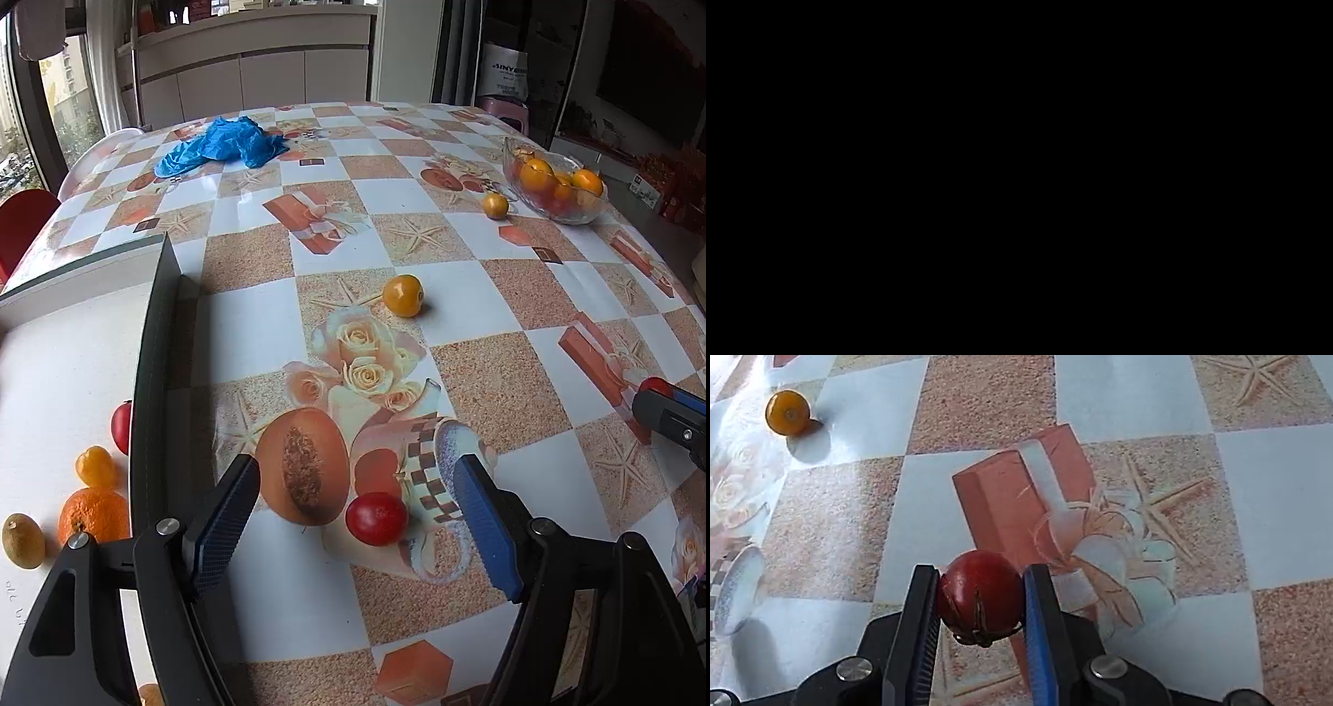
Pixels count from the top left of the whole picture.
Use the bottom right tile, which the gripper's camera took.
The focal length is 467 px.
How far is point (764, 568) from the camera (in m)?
0.180
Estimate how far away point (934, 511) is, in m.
0.177
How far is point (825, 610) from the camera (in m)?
0.161
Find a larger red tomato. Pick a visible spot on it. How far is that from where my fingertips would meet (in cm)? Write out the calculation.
Where the fingertips would meet: pixel (982, 592), depth ~ 12.9 cm
Larger red tomato: pixel (979, 604), depth ~ 10.5 cm
Ahead = object depth - fingertip depth = 10.5 - 12.9 = -2.4 cm
Right of the fingertips ~ -0.1 cm
Down from the fingertips ~ -0.4 cm
Straight-line distance = sqrt(ahead**2 + right**2 + down**2) = sqrt((-2.4)**2 + (-0.1)**2 + (-0.4)**2) = 2.4 cm
